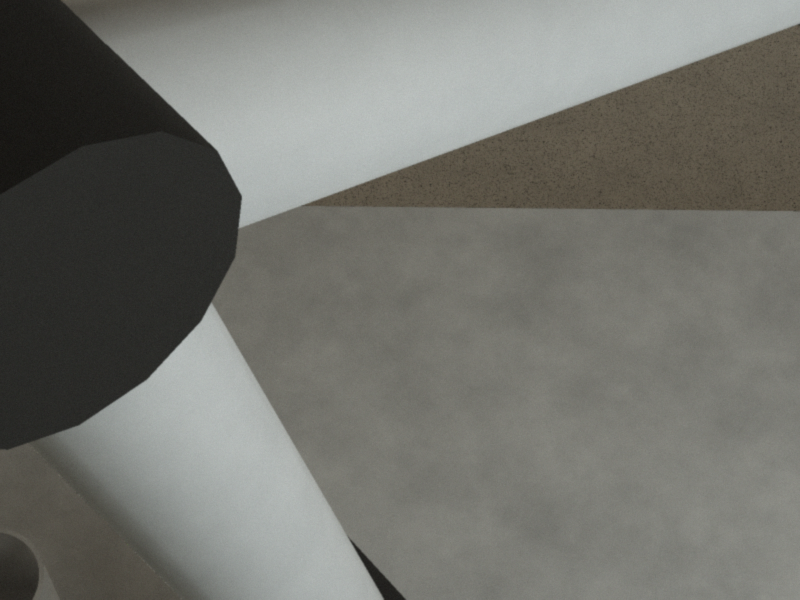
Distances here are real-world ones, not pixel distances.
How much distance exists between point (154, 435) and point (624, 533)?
634mm

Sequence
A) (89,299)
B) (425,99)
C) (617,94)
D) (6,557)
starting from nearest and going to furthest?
1. (89,299)
2. (425,99)
3. (6,557)
4. (617,94)

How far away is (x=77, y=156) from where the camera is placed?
1.141 ft

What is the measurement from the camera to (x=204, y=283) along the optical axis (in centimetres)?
41.8

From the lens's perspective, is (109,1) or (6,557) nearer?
(109,1)

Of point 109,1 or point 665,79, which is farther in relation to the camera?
point 665,79

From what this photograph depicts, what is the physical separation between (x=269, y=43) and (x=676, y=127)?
67.70 inches

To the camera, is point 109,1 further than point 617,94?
No

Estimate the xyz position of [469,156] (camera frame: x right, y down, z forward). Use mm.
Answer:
(96, -199, 2066)

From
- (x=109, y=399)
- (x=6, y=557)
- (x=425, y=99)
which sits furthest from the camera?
(x=6, y=557)

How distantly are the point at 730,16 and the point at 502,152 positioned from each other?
1448 mm

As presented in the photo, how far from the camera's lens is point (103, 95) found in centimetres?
36.6

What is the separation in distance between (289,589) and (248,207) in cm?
24.9

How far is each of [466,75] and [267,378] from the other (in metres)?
0.67

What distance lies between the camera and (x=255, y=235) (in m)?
1.22

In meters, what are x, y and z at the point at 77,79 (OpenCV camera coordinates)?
(-0.080, -0.054, 0.368)

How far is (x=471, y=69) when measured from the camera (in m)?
0.50

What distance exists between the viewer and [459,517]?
106.9 centimetres

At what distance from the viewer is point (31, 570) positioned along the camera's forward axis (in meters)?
1.00

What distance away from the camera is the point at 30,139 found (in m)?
0.35

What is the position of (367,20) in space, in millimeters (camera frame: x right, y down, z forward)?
(-10, -88, 468)

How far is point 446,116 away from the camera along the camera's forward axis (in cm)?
49.9

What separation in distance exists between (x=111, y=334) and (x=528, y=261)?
821 millimetres
